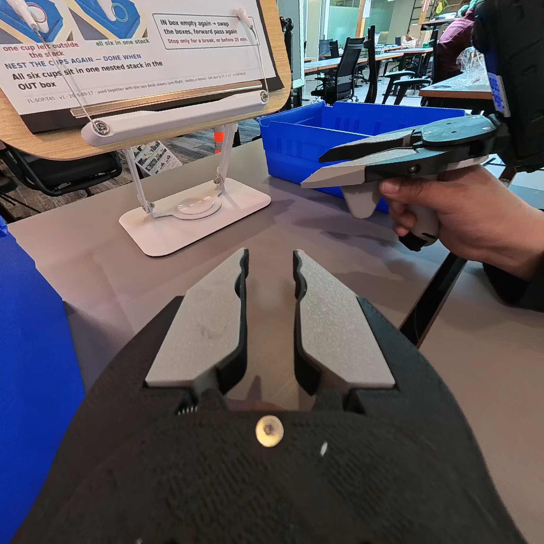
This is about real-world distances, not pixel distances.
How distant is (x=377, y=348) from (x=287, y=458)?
43 millimetres

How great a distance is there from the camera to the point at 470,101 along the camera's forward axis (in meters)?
1.31

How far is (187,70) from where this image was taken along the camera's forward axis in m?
0.25

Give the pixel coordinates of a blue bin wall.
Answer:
(29, 338)

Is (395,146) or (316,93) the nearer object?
(395,146)

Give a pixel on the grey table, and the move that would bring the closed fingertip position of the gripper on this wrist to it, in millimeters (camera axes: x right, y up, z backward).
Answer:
(294, 223), offset (35, 59, -197)

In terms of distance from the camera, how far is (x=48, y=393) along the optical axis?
5.26 inches

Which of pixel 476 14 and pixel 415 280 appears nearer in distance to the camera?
pixel 476 14

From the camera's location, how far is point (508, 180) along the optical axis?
1.324ft

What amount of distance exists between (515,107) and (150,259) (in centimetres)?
37.9

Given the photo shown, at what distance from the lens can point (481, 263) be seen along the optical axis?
0.874 ft

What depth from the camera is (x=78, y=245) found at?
13.45 inches

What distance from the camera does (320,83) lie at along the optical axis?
172.22 inches

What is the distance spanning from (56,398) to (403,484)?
18.8 centimetres

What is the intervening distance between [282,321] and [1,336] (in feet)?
0.61

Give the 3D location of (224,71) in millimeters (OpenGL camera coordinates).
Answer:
(-56, 238, -270)

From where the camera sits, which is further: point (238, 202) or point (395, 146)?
point (238, 202)

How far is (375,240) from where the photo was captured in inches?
12.13

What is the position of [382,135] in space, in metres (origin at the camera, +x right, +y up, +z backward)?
(0.124, 0.153, -0.256)
